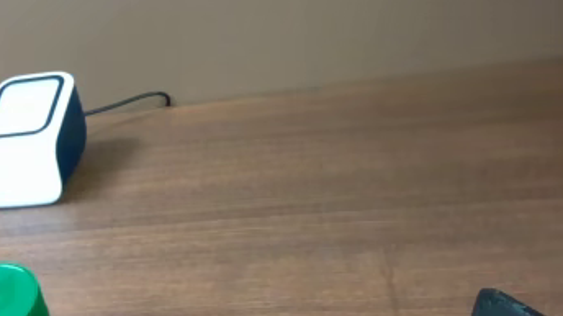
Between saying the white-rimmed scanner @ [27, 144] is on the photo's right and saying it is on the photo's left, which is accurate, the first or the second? the second
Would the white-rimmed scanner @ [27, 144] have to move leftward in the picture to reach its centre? no
